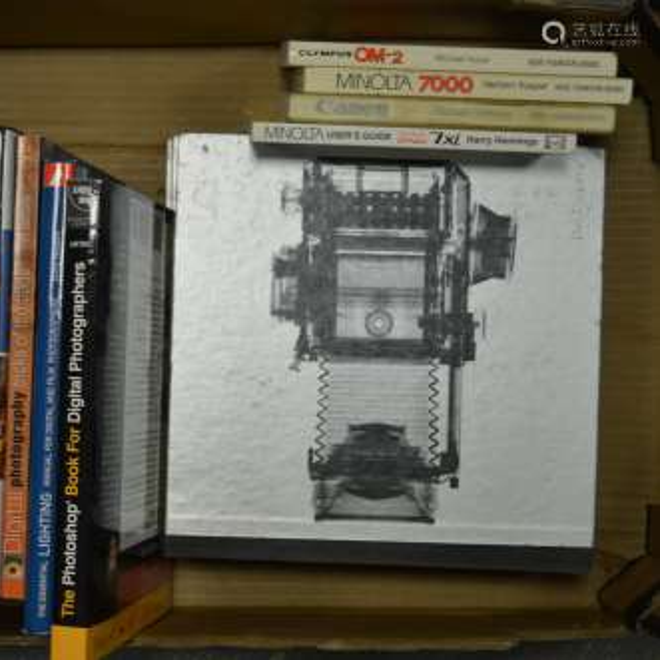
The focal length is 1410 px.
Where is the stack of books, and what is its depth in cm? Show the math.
Position in the image: (443, 98)
Edges: (260, 122), (631, 98)
Apparent size = sqrt((631 - 260)^2 + (122 - 98)^2) = 372 px
True size ≈ 19.7 cm
Depth = focal length * true size / apparent size = 1410 * 19.7 / 372 = 74.7 cm
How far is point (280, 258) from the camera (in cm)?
79.4
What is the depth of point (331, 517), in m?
0.792
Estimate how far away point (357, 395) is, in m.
0.791
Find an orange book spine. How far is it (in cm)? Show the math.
Position in the image: (20, 375)
Edges: (12, 599), (28, 136)
Apparent size = sqrt((28 - 12)^2 + (599 - 136)^2) = 463 px
True size ≈ 23.3 cm
Depth = focal length * true size / apparent size = 1410 * 23.3 / 463 = 71.0 cm
